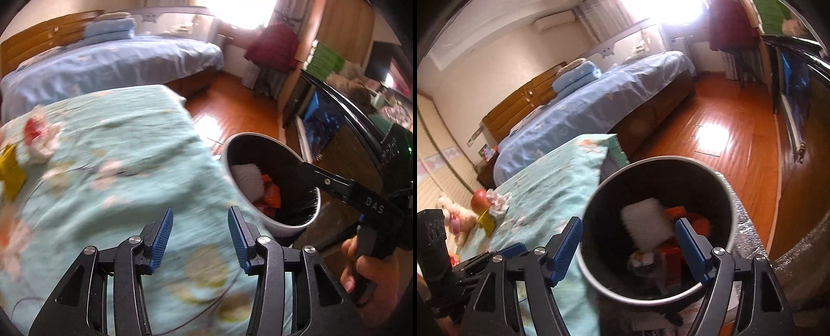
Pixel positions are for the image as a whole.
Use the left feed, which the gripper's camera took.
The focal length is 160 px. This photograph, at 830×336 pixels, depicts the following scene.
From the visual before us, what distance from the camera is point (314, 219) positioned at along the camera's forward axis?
0.190m

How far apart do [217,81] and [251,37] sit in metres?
0.945

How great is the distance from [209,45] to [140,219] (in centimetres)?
152.7

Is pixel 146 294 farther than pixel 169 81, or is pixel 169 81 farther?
pixel 169 81

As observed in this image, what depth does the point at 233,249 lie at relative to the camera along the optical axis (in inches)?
4.97

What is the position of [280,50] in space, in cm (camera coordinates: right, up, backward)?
(96.4, 141.4, -129.1)

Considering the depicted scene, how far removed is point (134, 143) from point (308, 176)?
0.208 m

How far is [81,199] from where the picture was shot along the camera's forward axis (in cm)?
12.7

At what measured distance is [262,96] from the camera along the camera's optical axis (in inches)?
75.74

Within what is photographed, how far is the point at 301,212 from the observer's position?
241 mm

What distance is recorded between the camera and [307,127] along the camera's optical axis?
0.757 metres

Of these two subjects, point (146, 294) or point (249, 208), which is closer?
point (146, 294)

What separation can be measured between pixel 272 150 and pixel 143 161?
26.4cm

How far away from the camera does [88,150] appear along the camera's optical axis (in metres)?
0.169

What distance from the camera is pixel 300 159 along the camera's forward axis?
0.941 feet

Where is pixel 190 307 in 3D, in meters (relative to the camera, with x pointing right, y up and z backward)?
(-0.006, -0.106, -0.089)

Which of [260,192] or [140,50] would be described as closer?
[260,192]
